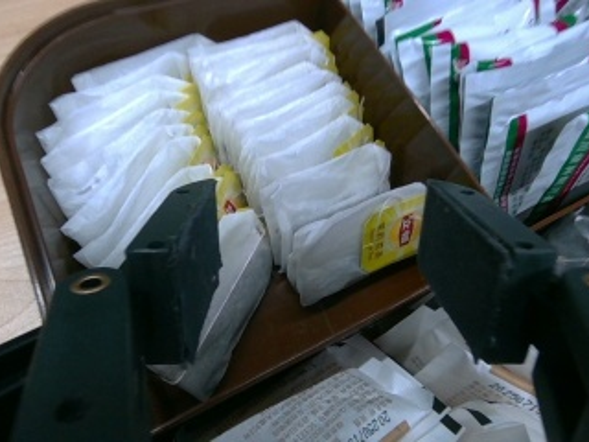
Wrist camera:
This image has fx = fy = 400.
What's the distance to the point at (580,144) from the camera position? 0.127 m
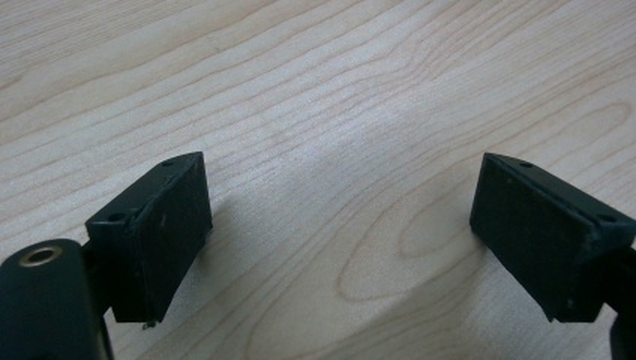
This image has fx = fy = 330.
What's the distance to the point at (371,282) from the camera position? 0.098 m
